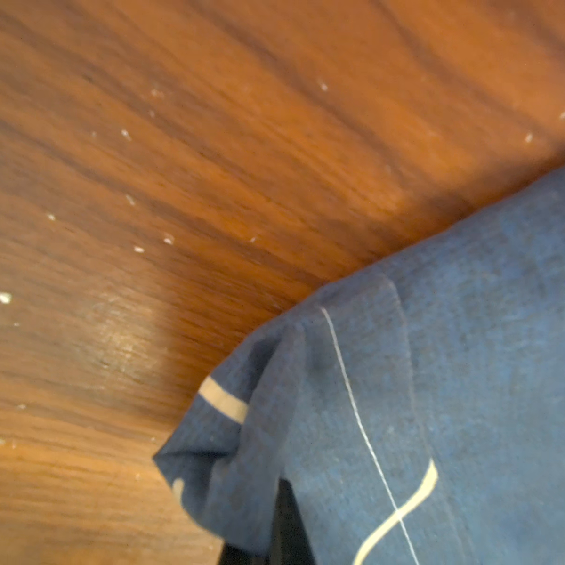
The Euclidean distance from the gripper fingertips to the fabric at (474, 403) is 6.8 centimeters.
